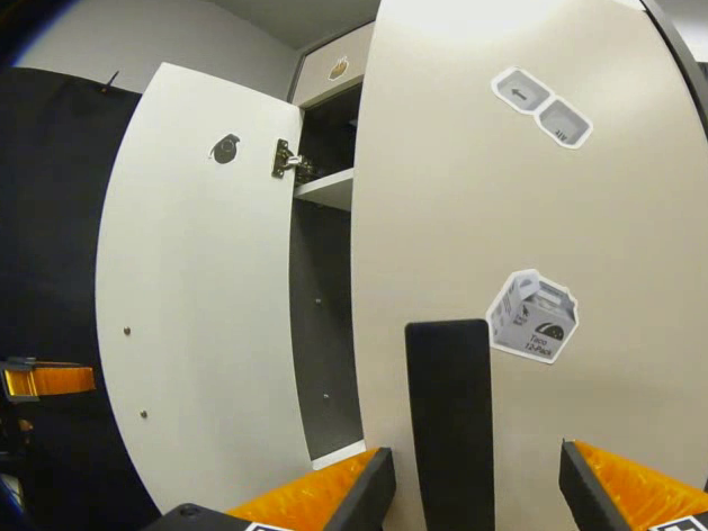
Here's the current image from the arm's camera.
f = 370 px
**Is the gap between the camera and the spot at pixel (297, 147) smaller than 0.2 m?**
No.

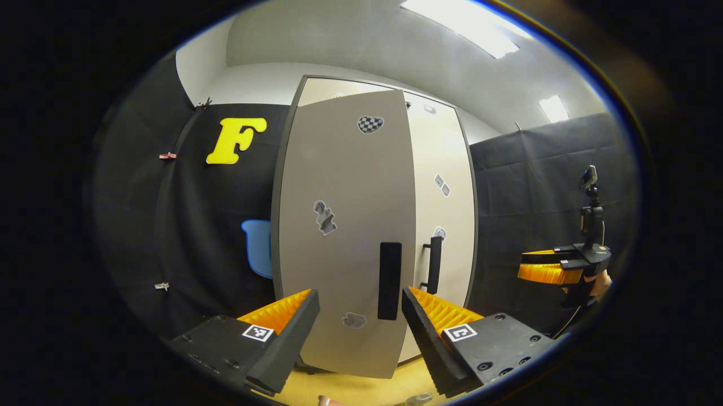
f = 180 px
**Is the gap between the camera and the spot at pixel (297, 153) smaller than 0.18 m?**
No.

